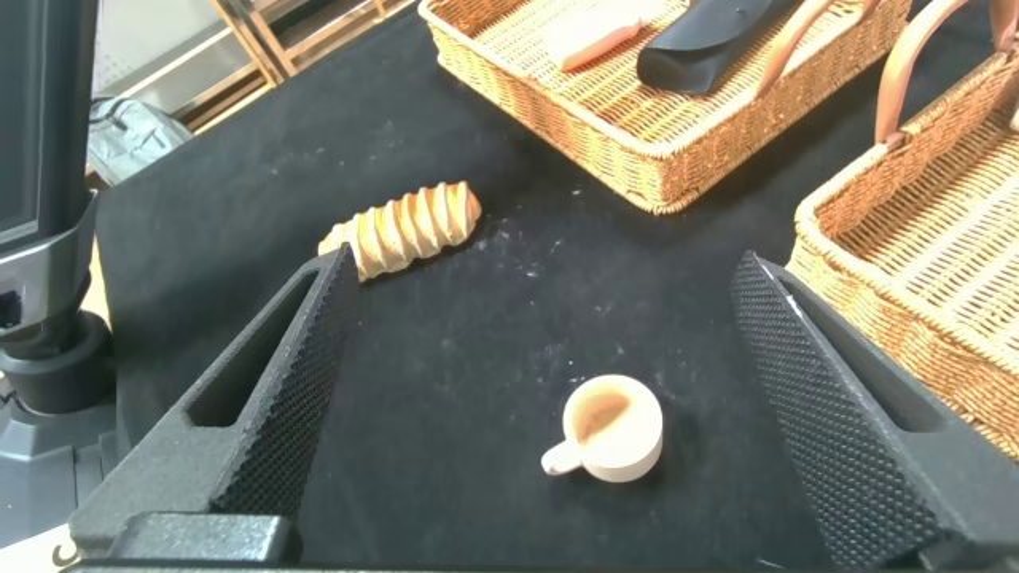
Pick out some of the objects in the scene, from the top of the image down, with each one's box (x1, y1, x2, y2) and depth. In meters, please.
wicker basket: [419, 0, 911, 213]; 0.366 m
wicker basket: [788, 0, 1019, 460]; 0.343 m
black plastic object: [637, 0, 798, 94]; 0.459 m
black plastic object: [0, 0, 97, 255]; 0.322 m
pink object: [546, 2, 646, 72]; 0.526 m
black plastic object: [732, 253, 1019, 568]; 0.071 m
white cup: [541, 374, 662, 482]; 0.326 m

